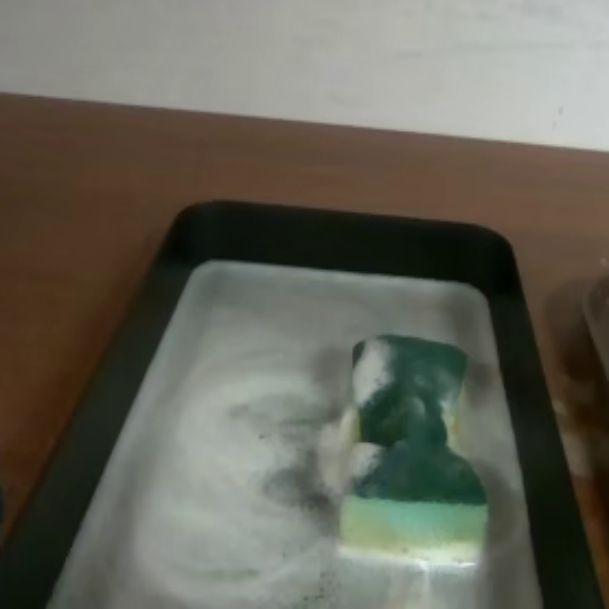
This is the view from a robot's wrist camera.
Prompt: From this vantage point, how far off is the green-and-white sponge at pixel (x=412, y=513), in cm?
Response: 26 centimeters

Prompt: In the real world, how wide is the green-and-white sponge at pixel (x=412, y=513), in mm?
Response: 52 millimeters

